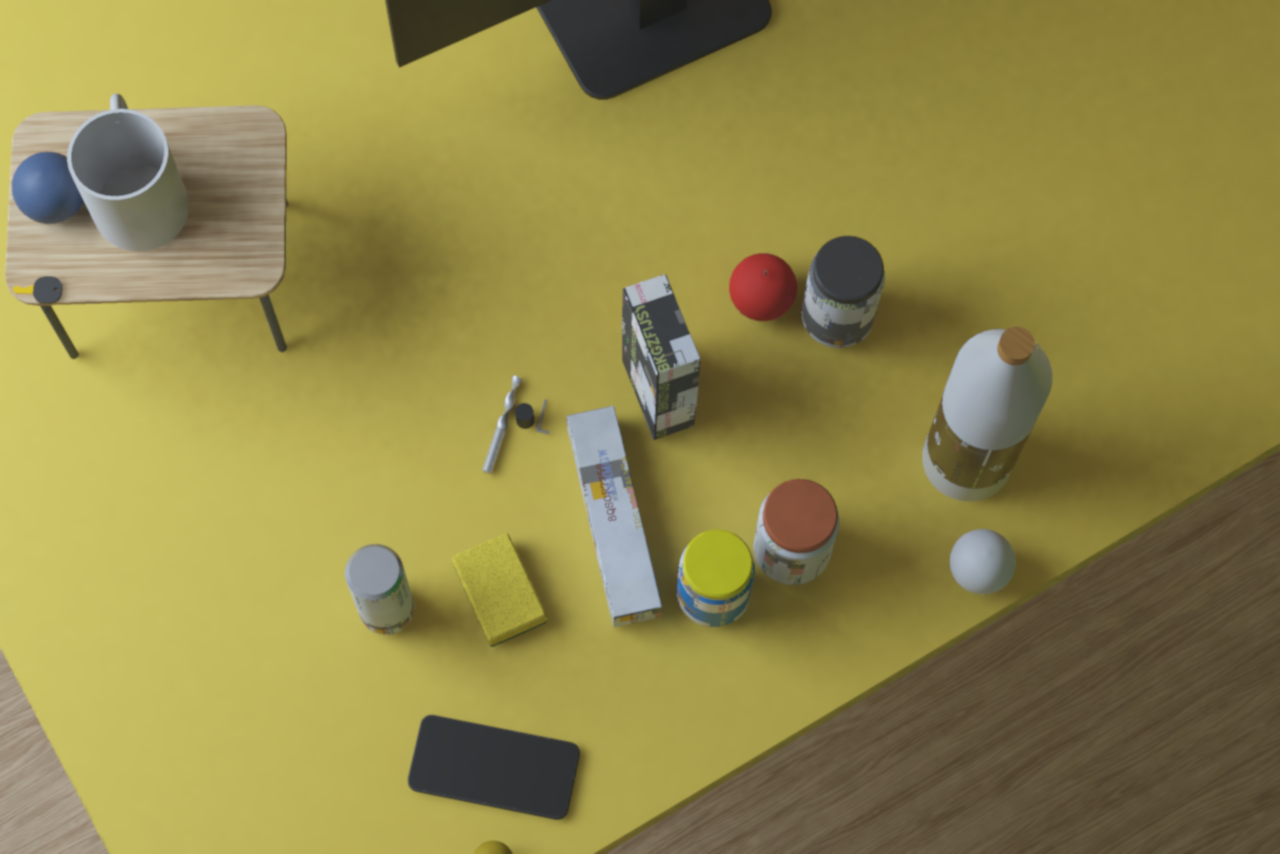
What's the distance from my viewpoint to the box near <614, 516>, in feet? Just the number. 7.6
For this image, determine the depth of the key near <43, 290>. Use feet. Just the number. 7.3
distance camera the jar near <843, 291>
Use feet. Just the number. 7.5
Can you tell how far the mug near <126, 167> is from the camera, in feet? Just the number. 7.4
